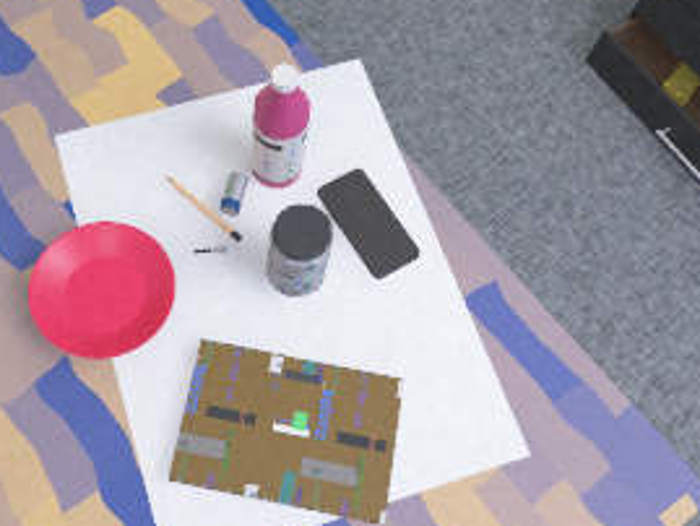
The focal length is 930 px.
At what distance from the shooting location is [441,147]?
85.97 inches

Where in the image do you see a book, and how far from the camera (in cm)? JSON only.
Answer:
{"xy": [290, 430], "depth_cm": 106.2}

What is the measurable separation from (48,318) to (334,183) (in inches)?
15.66

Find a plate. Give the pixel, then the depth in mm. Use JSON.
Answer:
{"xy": [102, 290], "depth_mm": 1110}

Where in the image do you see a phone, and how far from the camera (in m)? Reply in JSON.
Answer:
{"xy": [368, 222], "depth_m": 1.183}

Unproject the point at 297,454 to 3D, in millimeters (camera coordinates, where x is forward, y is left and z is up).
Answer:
(1053, 61, -216)

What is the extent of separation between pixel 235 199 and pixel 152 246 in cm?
12.0

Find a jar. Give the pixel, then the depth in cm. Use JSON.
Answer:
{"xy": [300, 251], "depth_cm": 103.0}

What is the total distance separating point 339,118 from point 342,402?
1.287 ft

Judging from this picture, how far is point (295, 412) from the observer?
1071mm

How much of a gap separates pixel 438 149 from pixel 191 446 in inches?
50.80

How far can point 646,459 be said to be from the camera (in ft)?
3.663

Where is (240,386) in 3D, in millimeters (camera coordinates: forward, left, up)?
(1075, 129, -144)

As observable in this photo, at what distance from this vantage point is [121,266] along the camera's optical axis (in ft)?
3.690

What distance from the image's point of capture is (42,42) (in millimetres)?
1242

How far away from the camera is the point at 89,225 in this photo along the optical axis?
1.119 metres

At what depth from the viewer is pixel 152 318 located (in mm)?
1093

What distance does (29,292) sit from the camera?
1076mm
